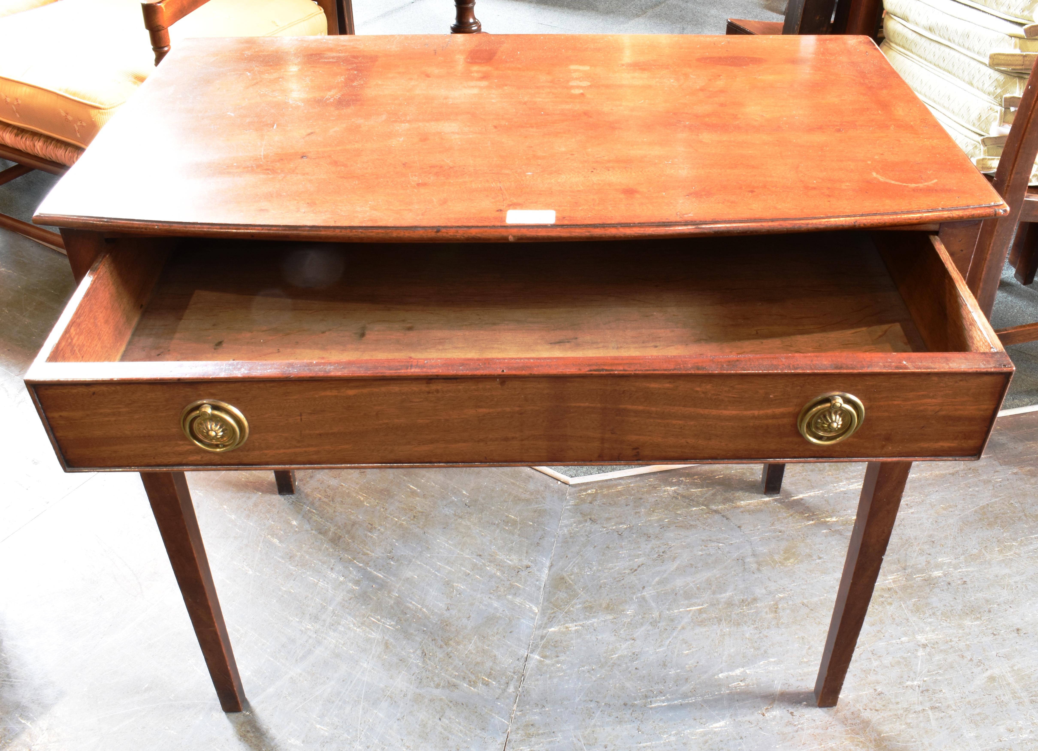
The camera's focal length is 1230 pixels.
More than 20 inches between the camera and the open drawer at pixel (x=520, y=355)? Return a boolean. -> True
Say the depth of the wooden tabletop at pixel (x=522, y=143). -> Approximately 44.4 inches
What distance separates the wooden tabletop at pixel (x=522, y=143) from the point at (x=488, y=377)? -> Approximately 11.1 inches
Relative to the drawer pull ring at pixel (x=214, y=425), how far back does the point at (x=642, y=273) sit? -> Approximately 8.7 inches
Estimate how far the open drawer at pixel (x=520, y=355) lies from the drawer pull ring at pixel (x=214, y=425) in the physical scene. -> Approximately 10.8 inches
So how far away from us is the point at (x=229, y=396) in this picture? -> Approximately 37.6 inches
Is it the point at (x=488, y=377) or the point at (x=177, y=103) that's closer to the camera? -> The point at (x=488, y=377)
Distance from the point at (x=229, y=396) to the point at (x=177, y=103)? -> Approximately 15.3 inches
